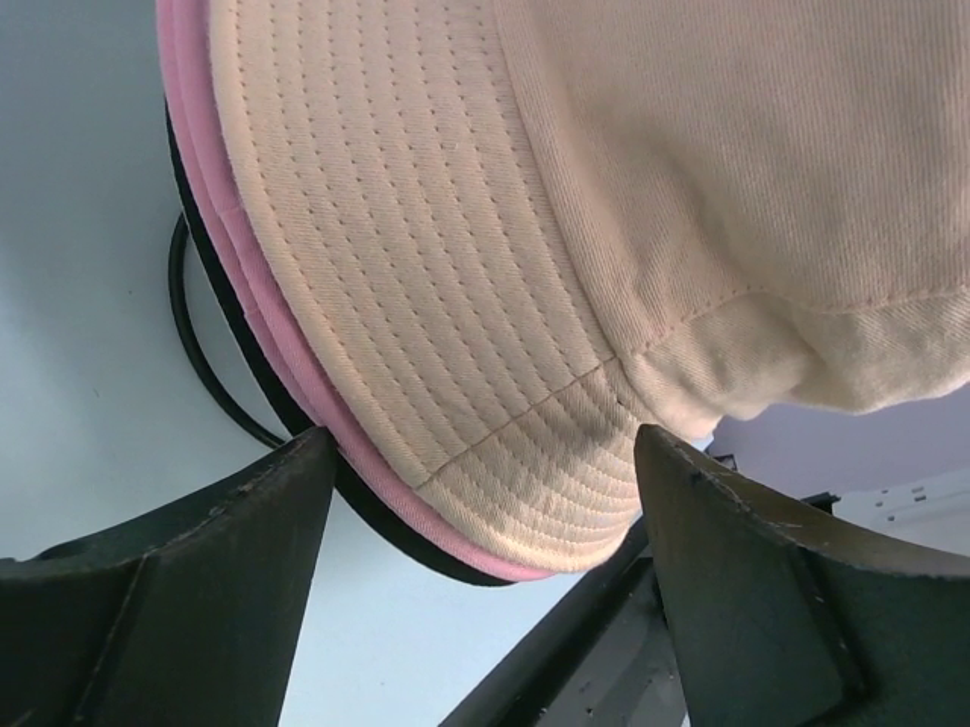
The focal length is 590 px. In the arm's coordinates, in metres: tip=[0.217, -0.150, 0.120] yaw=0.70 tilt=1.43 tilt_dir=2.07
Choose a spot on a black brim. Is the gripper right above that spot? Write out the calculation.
Black brim: at (379, 515)
Spot straight below the gripper: (480, 433)
Gap right in the image ≈ -0.010 m
Gap up in the image ≈ -0.019 m
Image right, in the arm's axes = (cos(yaw), sin(yaw)) = (cos(0.70), sin(0.70)) = (0.765, 0.644)
Image up, in the arm's axes = (-sin(yaw), cos(yaw)) = (-0.644, 0.765)
Move = gap right × image right + gap up × image up = -0.010 × (0.765, 0.644) + (-0.019) × (-0.644, 0.765) = (0.005, -0.021) m
New position = tip + move = (0.217, -0.150) + (0.005, -0.021) = (0.222, -0.171) m
Distance to move = √(0.005² + (-0.021)²) = 0.022 m
Lined up (within 0.02 m)? 0.022 ≥ 0.02, so no
